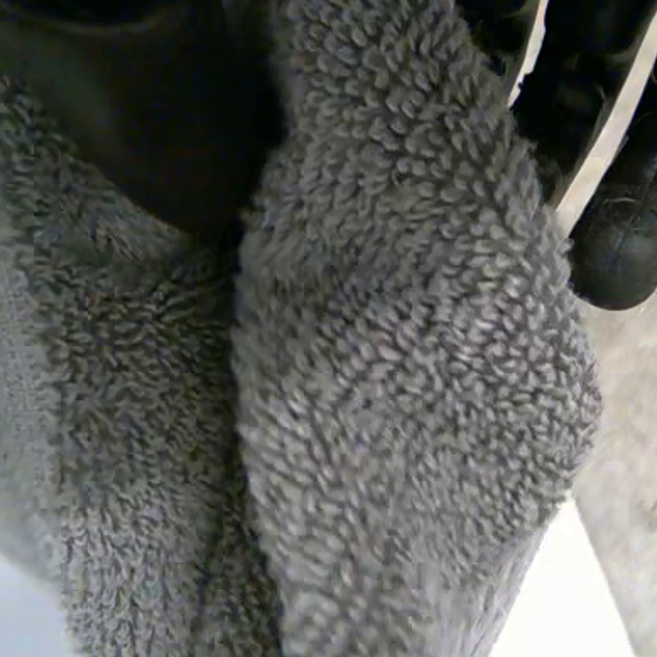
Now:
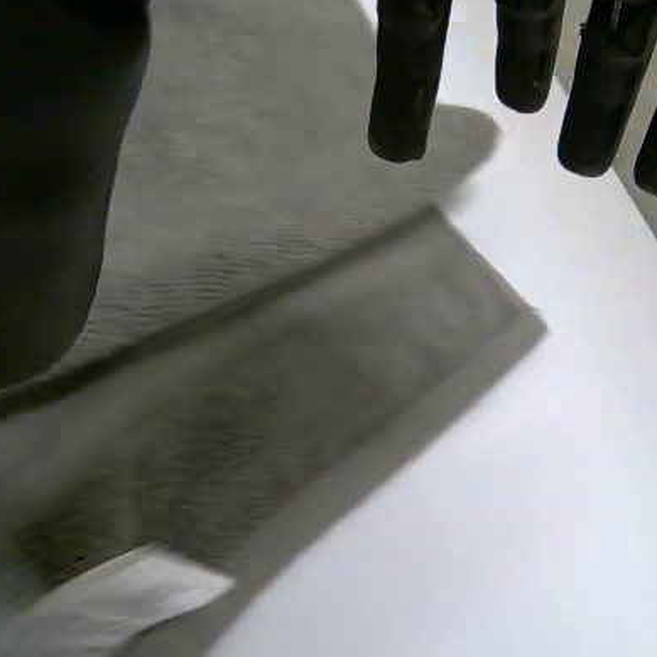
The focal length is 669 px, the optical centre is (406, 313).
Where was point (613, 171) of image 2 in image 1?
hidden
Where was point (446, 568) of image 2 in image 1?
out of view
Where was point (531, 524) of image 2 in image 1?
out of view
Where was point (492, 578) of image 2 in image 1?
out of view
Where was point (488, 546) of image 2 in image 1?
out of view
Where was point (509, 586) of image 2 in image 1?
out of view
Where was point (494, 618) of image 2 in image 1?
out of view
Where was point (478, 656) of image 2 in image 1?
out of view
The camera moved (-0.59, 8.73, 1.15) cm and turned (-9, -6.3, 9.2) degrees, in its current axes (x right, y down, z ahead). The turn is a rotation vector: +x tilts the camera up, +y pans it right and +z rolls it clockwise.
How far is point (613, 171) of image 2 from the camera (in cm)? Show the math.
Match in image 1: hidden, so can't triangulate
Depth ~ 65.5 cm
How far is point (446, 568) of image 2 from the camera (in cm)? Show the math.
Match in image 1: out of view, so can't triangulate
Depth ~ 31.2 cm
